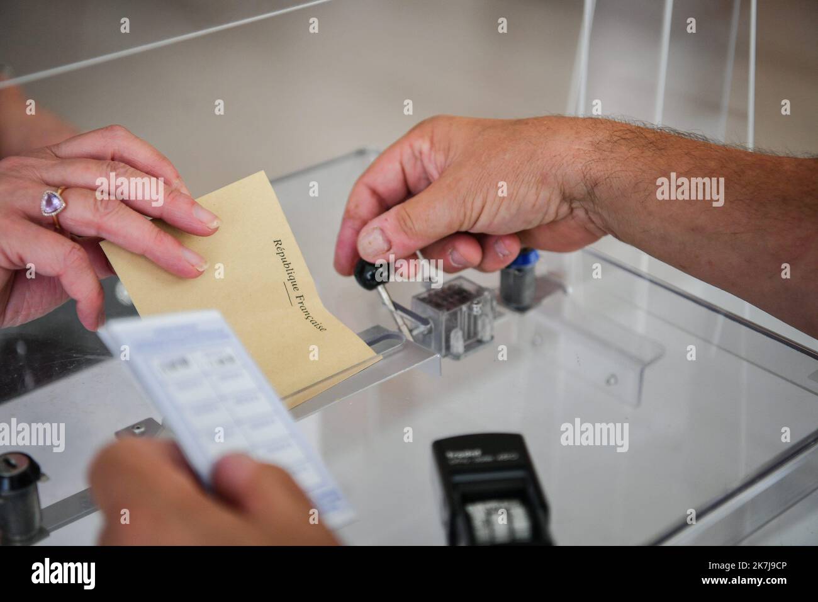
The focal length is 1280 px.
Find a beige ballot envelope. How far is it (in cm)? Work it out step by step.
Location: (254, 291)
Opposite edges: (154, 220), (350, 375)
Size in the image = √((350 − 154)² + (375 − 220)²) = 250 px
Physical size ≈ 11.8 cm
Depth = focal length × physical size ÷ size in the image = 1280 × 11.8 ÷ 250 = 60.4 cm
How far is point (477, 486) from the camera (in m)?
0.50
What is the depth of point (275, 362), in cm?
58.6
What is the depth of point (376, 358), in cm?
60.8
